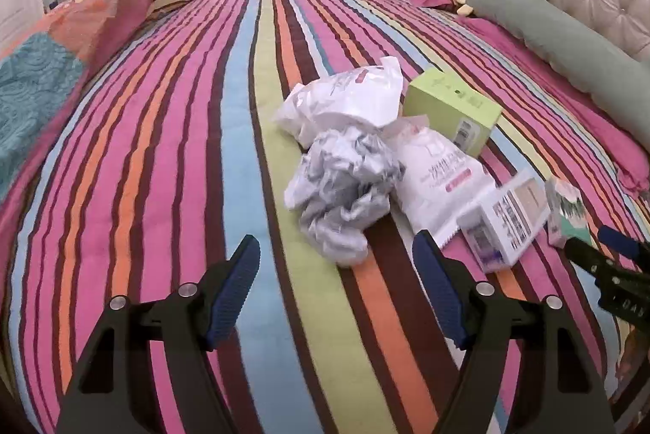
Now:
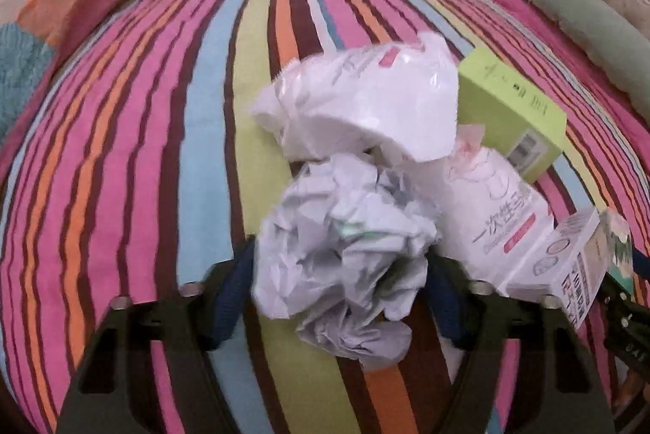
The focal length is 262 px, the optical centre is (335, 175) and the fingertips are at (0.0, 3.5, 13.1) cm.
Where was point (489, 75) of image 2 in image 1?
[435, 85]
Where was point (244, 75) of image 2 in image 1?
[263, 94]
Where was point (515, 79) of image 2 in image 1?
[461, 87]
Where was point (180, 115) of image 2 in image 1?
[217, 120]
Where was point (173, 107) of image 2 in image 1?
[210, 114]
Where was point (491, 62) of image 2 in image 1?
[441, 76]
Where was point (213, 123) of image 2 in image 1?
[243, 125]
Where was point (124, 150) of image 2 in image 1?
[172, 142]
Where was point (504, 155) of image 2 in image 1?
[447, 136]
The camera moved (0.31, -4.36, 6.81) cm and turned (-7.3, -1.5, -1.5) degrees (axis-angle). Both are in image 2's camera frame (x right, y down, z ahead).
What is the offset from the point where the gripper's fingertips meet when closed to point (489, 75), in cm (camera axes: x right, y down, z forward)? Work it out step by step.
Same point in image 1: (435, 85)
Lens distortion: too large to triangulate
Estimated depth ≈ 13.6 cm
Right of the camera ≈ 9.8 cm
Down from the camera ≈ -6.3 cm
From the fingertips = (right, down, depth) - fingertips = (9.8, -6.3, 13.6) - (0.0, 3.5, 13.1) = (9.8, -9.8, 0.5) cm
Would closing now pinch that exact spot? no
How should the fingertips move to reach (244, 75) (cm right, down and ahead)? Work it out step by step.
Same point in image 1: (263, 94)
Lens distortion: too large to triangulate
Estimated depth ≈ 18.7 cm
Right of the camera ≈ -7.2 cm
Down from the camera ≈ -7.8 cm
From the fingertips = (right, down, depth) - fingertips = (-7.2, -7.8, 18.7) - (0.0, 3.5, 13.1) = (-7.2, -11.3, 5.6) cm
Would closing now pinch that exact spot? no
